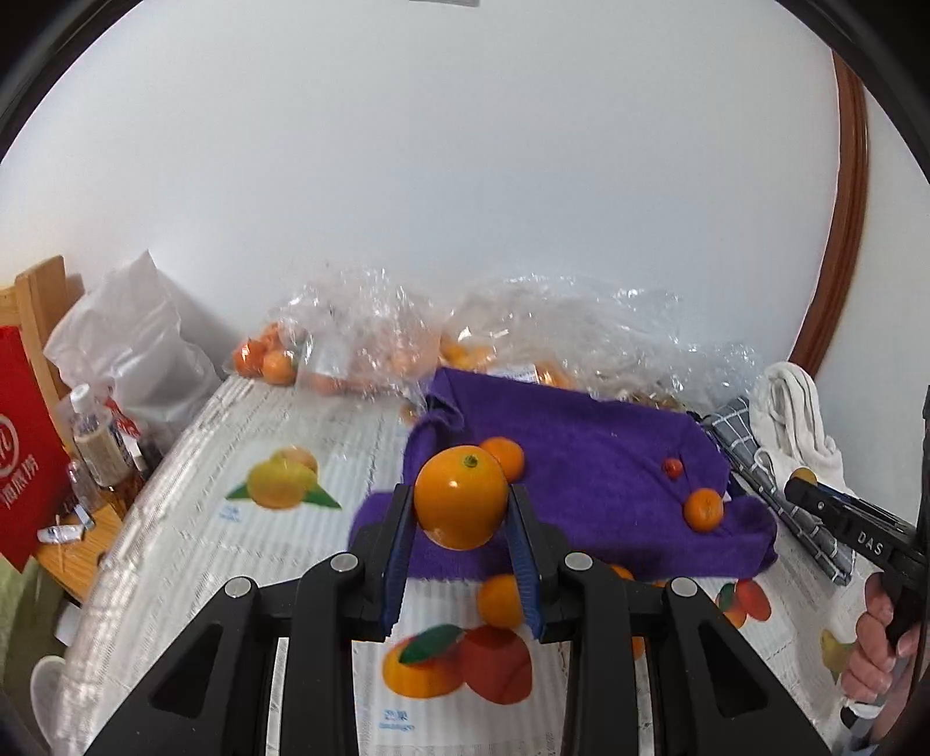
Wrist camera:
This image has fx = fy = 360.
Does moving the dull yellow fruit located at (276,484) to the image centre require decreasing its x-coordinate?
No
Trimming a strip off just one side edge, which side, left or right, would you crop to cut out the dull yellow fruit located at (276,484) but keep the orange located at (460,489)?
Left
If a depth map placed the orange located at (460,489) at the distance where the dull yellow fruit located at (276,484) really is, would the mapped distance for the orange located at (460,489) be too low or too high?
Too high
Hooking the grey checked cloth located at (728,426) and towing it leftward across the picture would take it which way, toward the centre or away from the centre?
Toward the centre
